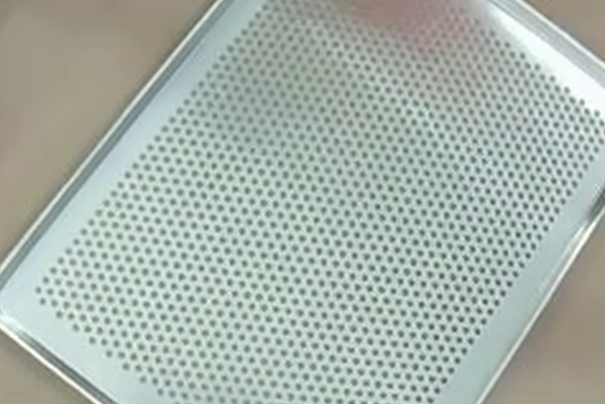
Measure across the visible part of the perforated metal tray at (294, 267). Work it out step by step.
Actual span ~ 31.0 cm
Opposite edges: (148, 82), (512, 355)
Span in the image = sqrt((512 - 148)**2 + (355 - 82)**2) = 455 px
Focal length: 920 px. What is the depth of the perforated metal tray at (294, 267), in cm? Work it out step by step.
Distance = focal length * actual span / span in the image = 920 * 31.0 / 455 = 62.7 cm
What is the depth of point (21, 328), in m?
0.59
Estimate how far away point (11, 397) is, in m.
0.58
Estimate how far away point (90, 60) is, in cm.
62.5
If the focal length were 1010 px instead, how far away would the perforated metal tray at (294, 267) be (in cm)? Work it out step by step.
Distance = focal length * actual span / span in the image = 1010 * 31.0 / 455 = 68.8 cm
